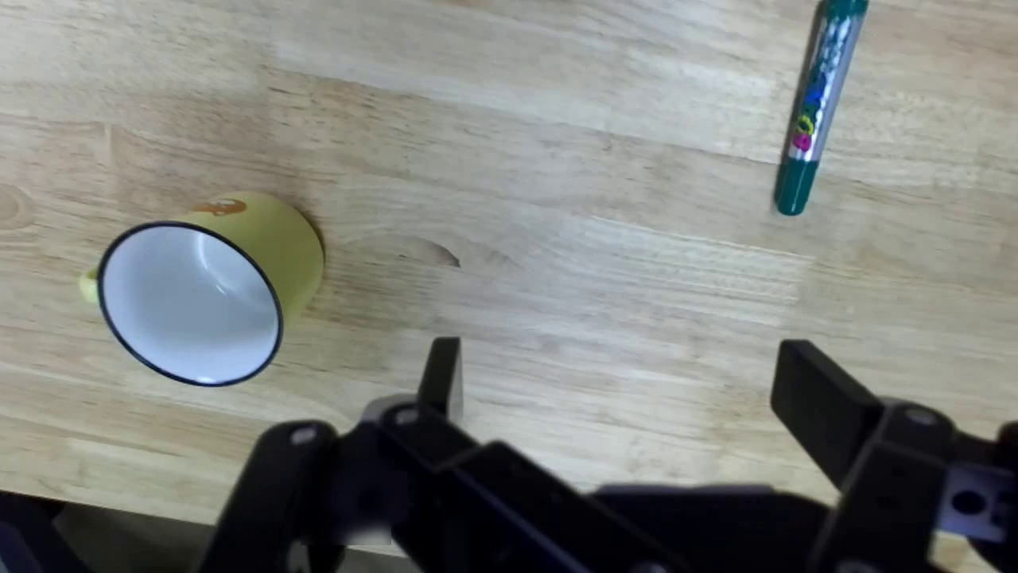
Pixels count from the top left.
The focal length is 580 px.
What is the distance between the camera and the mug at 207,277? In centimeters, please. 35.3 cm
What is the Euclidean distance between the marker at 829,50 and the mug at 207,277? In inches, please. 14.6 in
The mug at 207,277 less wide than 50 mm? no
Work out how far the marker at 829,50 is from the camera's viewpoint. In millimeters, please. 303 mm
